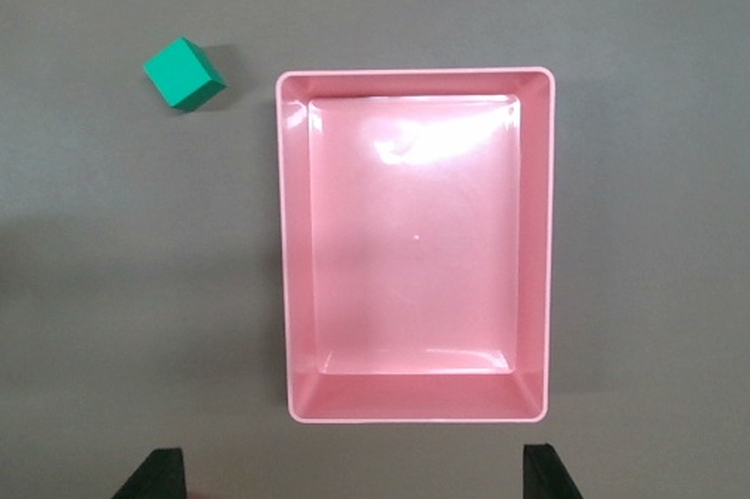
[request] A crop window starts centred on the image; to bring it closer to the small green foam cube @ (183, 72), should it slide left or right?
[reply] left
[request] Would the small green foam cube @ (183, 72) appear on the right or left if this photo were shown unmirrored?
[reply] left
